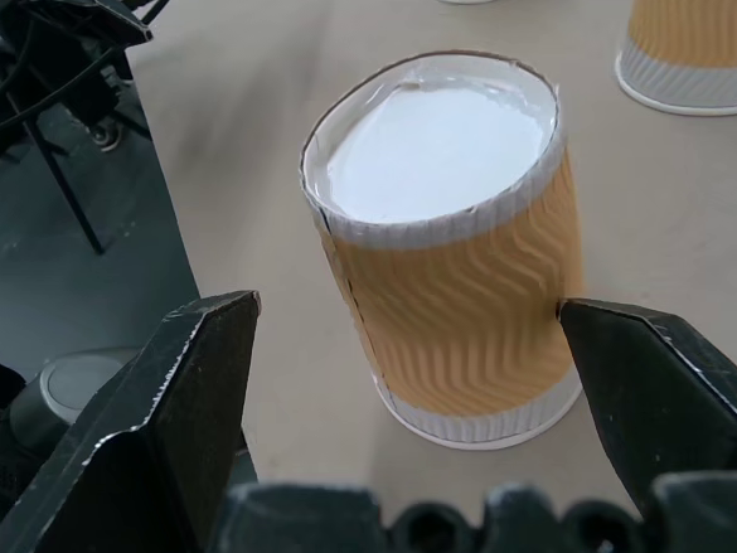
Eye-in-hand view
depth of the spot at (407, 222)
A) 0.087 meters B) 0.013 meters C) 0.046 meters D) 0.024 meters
A
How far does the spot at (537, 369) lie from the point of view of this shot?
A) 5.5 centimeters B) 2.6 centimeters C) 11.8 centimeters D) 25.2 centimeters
C
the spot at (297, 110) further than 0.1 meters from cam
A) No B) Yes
B
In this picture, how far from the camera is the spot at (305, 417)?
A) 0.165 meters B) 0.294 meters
A
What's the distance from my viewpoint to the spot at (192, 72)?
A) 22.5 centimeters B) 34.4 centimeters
B
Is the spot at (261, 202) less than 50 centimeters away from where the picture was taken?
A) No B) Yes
B
